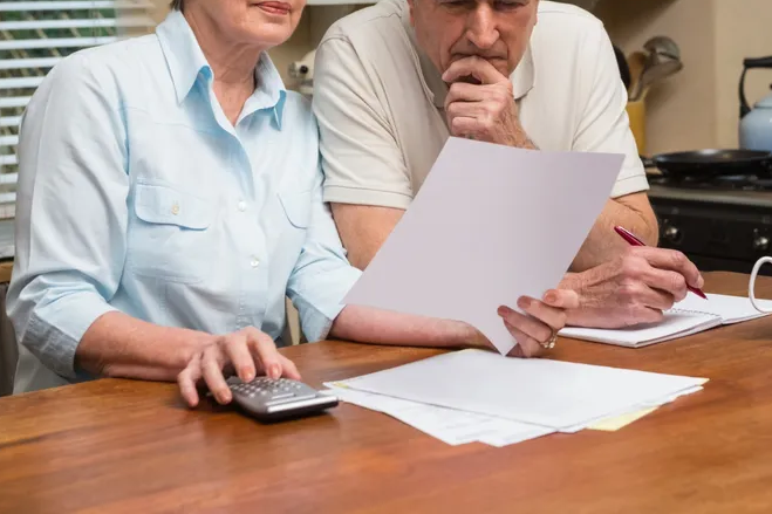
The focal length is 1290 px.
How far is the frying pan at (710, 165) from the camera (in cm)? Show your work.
Endpoints: (650, 160), (767, 160)
Physical size: about 31.1 cm
Size in pixels = 767 - 650 = 117 px
Distance = focal length * physical size / size in pixels = 1290 * 31.1 / 117 = 342.9 cm
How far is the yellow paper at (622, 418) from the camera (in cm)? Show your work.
Endpoints: (586, 427), (658, 408)
Physical size: about 7.6 cm
Size in pixels = sqrt((658 - 586)^2 + (427 - 408)^2) = 74 px
Distance = focal length * physical size / size in pixels = 1290 * 7.6 / 74 = 132.5 cm
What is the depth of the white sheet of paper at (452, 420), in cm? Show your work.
Endpoints: (324, 383), (550, 433)
Physical size: about 24.2 cm
Size in pixels = sqrt((550 - 324)^2 + (433 - 383)^2) = 231 px
Distance = focal length * physical size / size in pixels = 1290 * 24.2 / 231 = 135.1 cm
